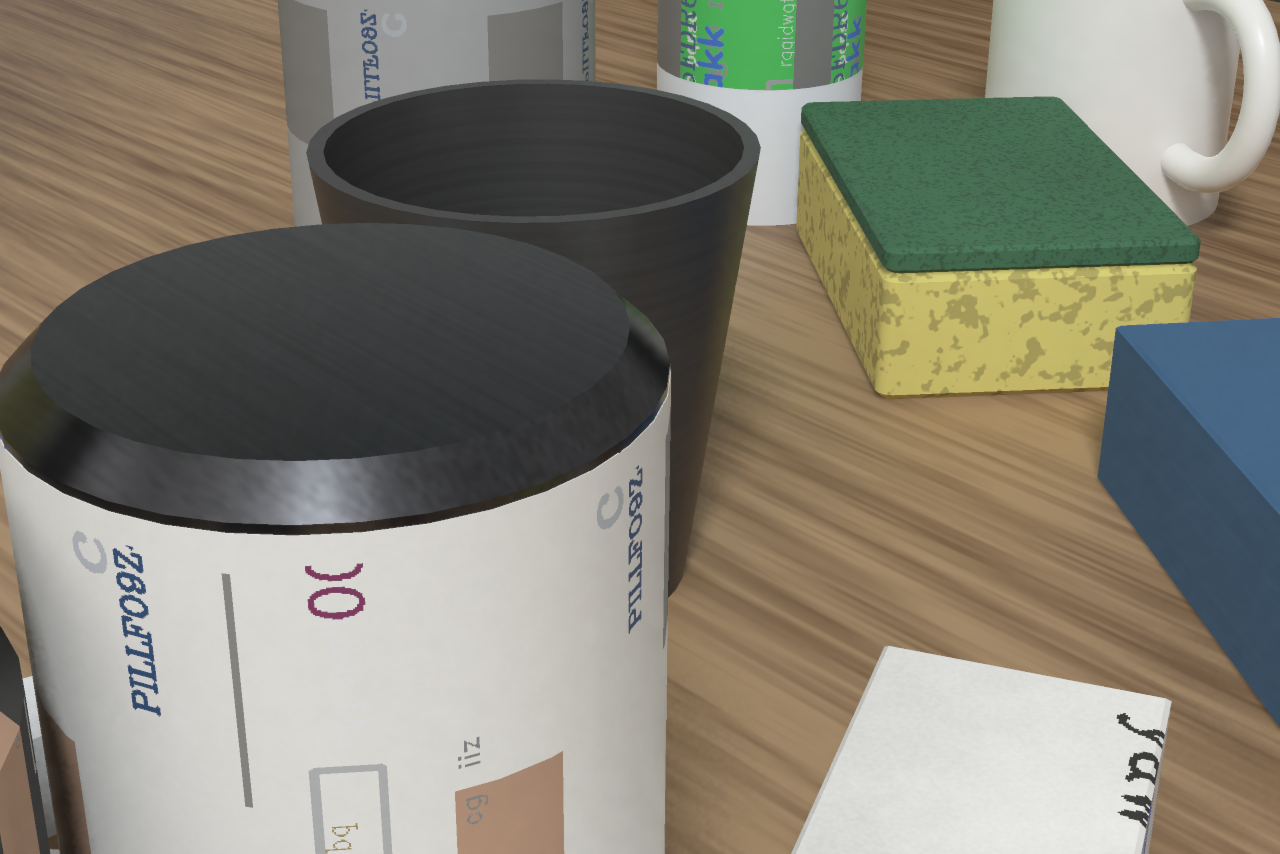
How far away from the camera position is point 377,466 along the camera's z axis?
0.555 feet

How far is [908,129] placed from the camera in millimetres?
525

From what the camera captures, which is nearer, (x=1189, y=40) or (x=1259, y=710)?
(x=1259, y=710)

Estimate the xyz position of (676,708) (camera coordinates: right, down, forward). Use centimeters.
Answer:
(0.6, 5.0, 35.0)

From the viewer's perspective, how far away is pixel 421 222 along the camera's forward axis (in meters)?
0.324

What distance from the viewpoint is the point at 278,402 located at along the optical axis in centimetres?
17.9

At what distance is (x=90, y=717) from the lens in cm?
18.5

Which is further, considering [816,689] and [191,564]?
[816,689]

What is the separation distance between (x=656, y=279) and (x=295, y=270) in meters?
0.133

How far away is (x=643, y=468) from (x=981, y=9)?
2.103 feet

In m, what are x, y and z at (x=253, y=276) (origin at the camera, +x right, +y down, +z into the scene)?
(-0.040, -0.016, 0.206)

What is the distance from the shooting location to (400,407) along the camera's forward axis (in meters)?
0.178

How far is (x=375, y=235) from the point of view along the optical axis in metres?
0.217

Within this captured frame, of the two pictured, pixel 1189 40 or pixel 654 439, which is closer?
pixel 654 439

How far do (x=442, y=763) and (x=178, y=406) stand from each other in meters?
0.040

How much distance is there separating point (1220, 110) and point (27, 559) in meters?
0.448

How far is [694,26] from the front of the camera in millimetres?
550
